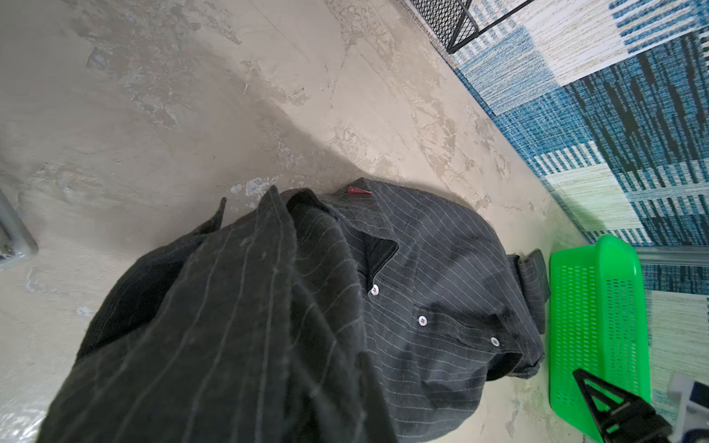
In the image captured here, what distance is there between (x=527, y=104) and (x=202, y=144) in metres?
0.544

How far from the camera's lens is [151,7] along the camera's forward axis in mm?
233

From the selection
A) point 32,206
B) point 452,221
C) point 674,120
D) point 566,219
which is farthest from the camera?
point 566,219

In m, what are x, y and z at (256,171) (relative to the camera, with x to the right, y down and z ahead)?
(-0.099, -0.048, 0.274)

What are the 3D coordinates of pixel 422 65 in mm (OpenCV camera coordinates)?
(107, -230, 421)

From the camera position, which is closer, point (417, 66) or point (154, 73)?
point (154, 73)

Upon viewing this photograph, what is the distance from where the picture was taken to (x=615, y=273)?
26.08 inches

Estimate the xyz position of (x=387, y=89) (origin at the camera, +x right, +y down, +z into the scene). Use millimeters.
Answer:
(47, -174, 378)

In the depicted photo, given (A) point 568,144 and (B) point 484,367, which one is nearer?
(B) point 484,367

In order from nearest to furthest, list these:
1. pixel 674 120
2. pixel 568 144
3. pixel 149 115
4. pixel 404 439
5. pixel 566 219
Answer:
pixel 149 115 < pixel 404 439 < pixel 674 120 < pixel 568 144 < pixel 566 219

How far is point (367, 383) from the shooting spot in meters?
0.079

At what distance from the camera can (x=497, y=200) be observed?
0.508 m

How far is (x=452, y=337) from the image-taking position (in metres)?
0.370

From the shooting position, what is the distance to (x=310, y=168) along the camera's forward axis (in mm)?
306

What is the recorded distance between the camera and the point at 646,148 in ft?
1.621

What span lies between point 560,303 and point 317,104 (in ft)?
1.958

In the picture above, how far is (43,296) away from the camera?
191 mm

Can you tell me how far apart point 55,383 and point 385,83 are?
42.2 centimetres

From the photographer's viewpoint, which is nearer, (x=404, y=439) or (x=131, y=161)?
(x=131, y=161)

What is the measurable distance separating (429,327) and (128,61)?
1.334 ft

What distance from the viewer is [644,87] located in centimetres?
41.1

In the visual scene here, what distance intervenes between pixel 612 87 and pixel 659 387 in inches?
24.84

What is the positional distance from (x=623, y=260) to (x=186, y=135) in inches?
34.52
